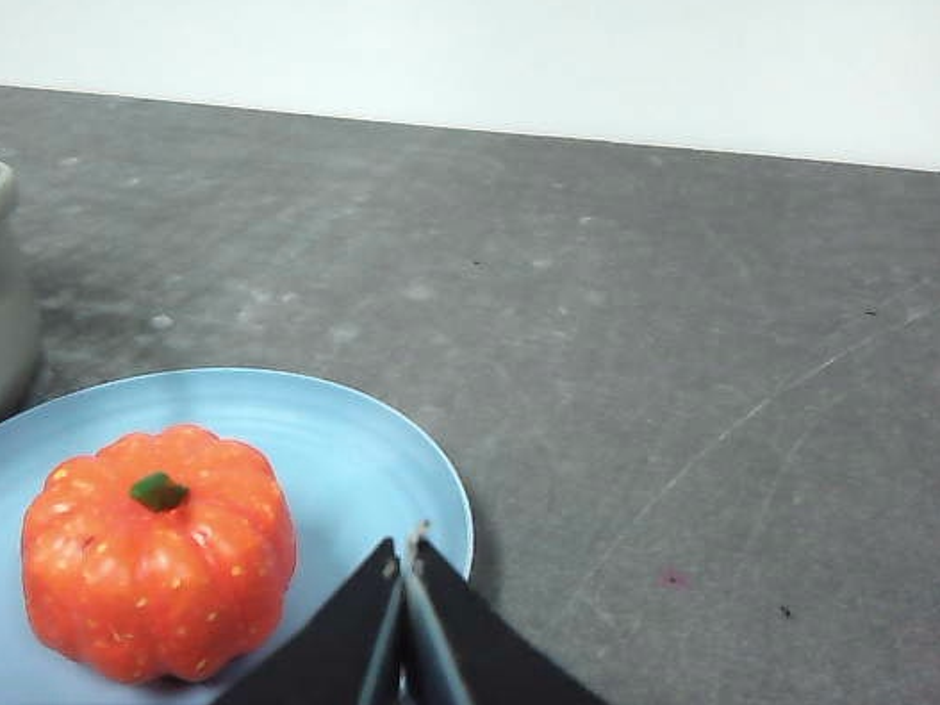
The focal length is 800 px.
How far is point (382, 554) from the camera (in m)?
0.119
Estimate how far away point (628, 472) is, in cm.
33.4
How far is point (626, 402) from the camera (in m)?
0.376
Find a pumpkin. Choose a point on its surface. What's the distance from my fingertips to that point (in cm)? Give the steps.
Where the fingertips would meet: pixel (404, 558), depth ≈ 13.4 cm
Pumpkin: pixel (159, 539), depth ≈ 22.2 cm
Forward = object depth - fingertip depth = 22.2 - 13.4 = 8.8 cm
Right of the fingertips ≈ -6.8 cm
Down from the fingertips ≈ 1.2 cm
Distance = √(forward² + right² + down²) = √(8.8² + (-6.8)² + 1.2²) = 11.2 cm
